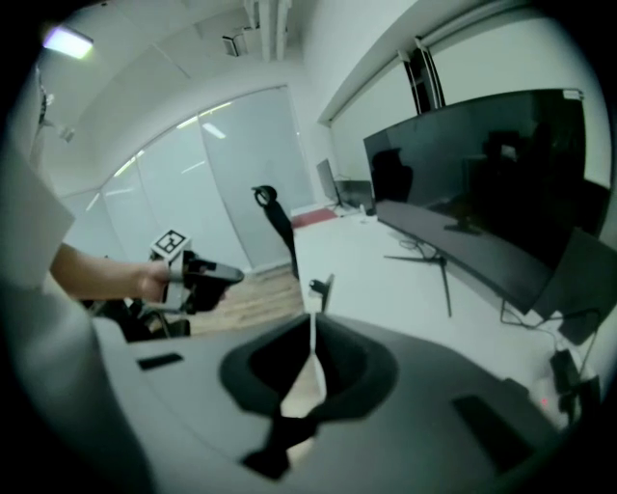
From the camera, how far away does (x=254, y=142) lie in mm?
1532

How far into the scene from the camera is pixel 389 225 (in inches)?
21.67

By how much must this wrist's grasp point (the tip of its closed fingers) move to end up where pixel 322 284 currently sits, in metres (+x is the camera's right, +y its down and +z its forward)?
(0.040, 0.089, 0.385)

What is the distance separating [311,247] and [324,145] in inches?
61.30

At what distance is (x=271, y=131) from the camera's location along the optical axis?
1515mm

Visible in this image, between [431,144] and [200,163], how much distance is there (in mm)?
2297

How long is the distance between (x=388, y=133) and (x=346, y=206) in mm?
1020

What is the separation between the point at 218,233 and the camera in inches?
74.09

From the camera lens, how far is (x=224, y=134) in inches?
55.55

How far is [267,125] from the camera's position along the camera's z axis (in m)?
1.479

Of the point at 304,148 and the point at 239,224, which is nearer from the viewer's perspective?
the point at 304,148

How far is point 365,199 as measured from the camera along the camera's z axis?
1.013 m

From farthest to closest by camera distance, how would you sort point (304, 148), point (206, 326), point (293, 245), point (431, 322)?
point (304, 148)
point (206, 326)
point (293, 245)
point (431, 322)

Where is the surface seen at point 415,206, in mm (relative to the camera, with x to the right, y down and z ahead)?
(307, -108, 375)

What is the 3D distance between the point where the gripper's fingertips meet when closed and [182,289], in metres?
0.240

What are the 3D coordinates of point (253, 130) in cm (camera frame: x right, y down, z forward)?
(-74.4, -139.9, 146.9)

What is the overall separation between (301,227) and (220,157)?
4.915ft

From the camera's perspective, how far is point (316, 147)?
1.660 m

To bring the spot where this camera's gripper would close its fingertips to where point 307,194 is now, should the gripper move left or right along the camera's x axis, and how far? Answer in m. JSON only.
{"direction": "left", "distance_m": 0.071}

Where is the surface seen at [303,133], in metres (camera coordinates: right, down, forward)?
(-0.121, -1.375, 1.572)

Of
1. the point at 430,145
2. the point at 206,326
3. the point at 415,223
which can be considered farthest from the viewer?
the point at 206,326

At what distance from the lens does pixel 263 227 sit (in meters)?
1.966

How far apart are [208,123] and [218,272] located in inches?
87.48

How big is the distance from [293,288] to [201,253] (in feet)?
5.145

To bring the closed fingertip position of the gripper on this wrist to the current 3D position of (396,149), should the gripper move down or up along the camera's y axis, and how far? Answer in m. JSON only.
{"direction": "up", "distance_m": 0.331}

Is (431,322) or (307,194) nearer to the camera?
(431,322)

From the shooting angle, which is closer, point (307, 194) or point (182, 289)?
point (182, 289)
